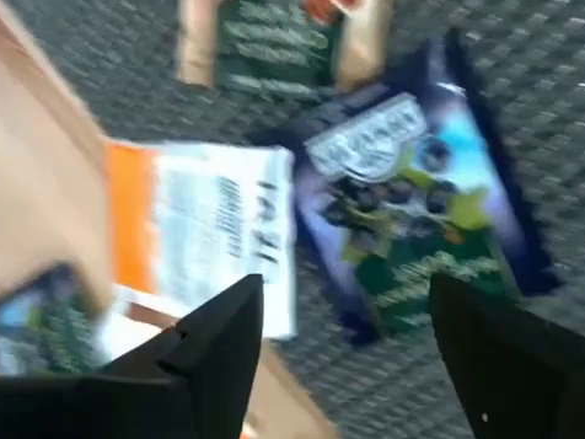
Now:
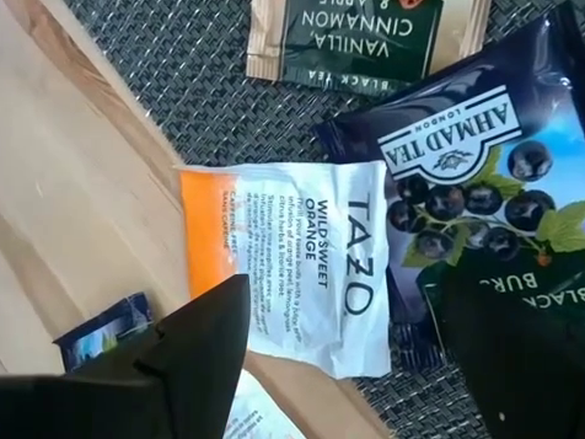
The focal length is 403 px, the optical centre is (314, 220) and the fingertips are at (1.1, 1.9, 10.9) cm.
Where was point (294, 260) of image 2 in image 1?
[208, 232]
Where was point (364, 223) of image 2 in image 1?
[273, 202]
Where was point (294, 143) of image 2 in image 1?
[220, 135]
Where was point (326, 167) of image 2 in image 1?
[240, 151]
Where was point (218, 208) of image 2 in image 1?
[143, 182]
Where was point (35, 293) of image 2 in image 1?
out of view
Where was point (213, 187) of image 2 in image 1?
[139, 162]
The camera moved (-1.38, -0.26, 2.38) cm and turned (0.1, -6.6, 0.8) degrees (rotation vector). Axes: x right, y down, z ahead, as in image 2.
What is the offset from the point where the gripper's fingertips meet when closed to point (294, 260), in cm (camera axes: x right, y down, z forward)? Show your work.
Same point in image 1: (208, 232)
Lens distortion: small
With the camera's turn undone = (208, 232) rotated by (-0.1, 6.6, -0.8) degrees = (257, 234)
Shift in x = 257 - 294 = -37 px
Pixels from centre = 257 - 314 = -57 px
Depth = (focal length · move right - pixels from centre · move ahead) / shift = (403 · (-1.38) - (-57) · 2.38) / (-37) = (-556.14 - (-135.66)) / (-37) = -420.48 / (-37) = 11.4 cm
Right of the camera = (x - centre x) · depth / focal length = (294 - 314) · 11.4 / 403 = -0.6 cm
Down from the camera = (y - centre y) · depth / focal length = (260 - 220) · 11.4 / 403 = 1.1 cm
From the fingertips = (right, down, depth) - fingertips = (-0.6, 1.1, 11.4) - (1.1, 1.9, 10.9) = (-1.7, -0.8, 0.5) cm
Between the fingers? maybe
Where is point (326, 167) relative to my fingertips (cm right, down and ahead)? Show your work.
Same point in image 1: (240, 151)
Lens distortion: small
With the camera's turn undone = (240, 151) rotated by (-0.1, 6.6, -0.8) degrees = (286, 153)
Shift in x = 286 - 326 = -40 px
Pixels from centre = 286 - 314 = -28 px
Depth = (focal length · move right - pixels from centre · move ahead) / shift = (403 · (-1.38) - (-28) · 2.38) / (-40) = (-556.14 - (-66.64)) / (-40) = -489.5 / (-40) = 12.2 cm
Right of the camera = (x - centre x) · depth / focal length = (326 - 314) · 12.2 / 403 = 0.4 cm
Down from the camera = (y - centre y) · depth / focal length = (167 - 220) · 12.2 / 403 = -1.6 cm
From the fingertips = (right, down, depth) - fingertips = (0.4, -1.6, 12.2) - (1.1, 1.9, 10.9) = (-0.7, -3.5, 1.3) cm
Between the fingers? no
